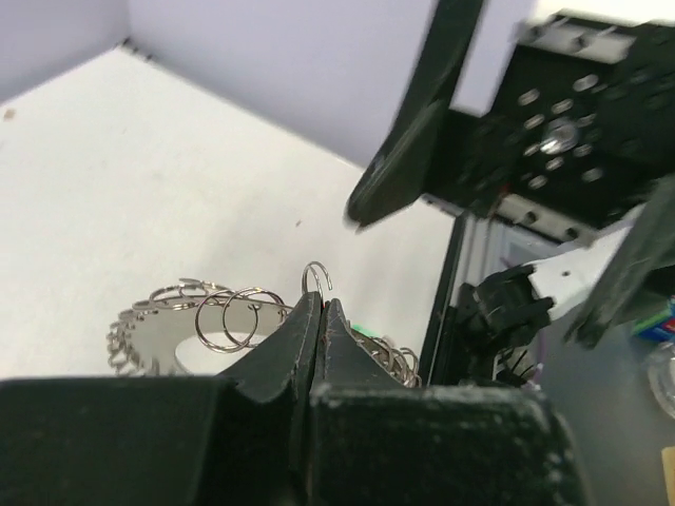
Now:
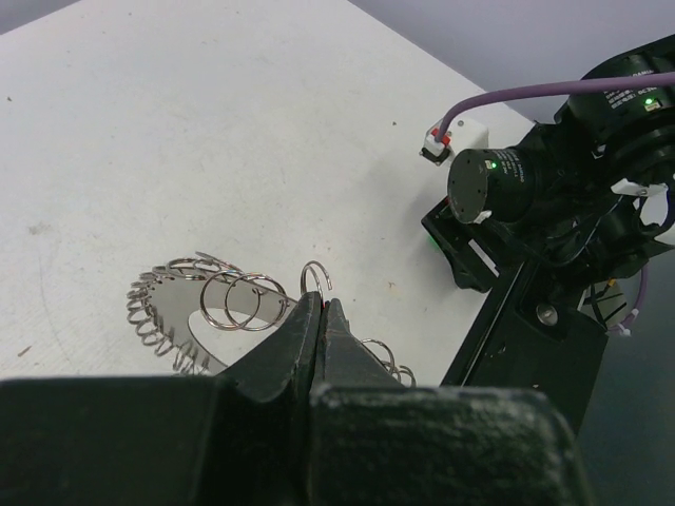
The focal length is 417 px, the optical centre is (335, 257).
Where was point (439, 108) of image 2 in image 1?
[339, 199]
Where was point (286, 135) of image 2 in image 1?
[193, 251]
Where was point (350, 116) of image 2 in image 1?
[256, 221]
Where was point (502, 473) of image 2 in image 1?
on the gripper
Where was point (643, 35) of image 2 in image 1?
hidden
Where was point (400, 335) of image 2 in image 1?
hidden
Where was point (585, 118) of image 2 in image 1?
moved
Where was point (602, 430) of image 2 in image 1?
hidden
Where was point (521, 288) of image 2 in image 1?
[441, 366]
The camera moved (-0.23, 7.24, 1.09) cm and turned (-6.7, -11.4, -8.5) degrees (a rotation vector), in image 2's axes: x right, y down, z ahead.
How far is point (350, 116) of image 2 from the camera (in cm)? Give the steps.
Match in image 1: (256, 221)
Lens distortion: small
Corrected for the turn = (256, 221) rotated by (6.7, 11.4, 8.5) degrees = (349, 167)
Shift in y = 167 - 116 = 51 px
Pixels from centre = 167 - 257 = -90 px
Depth = (focal length * move down - pixels from centre * move ahead) / shift = (417 * 7.24 - (-90) * 1.09) / 51 = (3019.08 - (-98.1)) / 51 = 3117.18 / 51 = 61.1 cm
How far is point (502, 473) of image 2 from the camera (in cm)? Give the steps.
Match in image 1: it moves with the camera, so can't triangulate
Depth by eye ≈ 3.0 cm
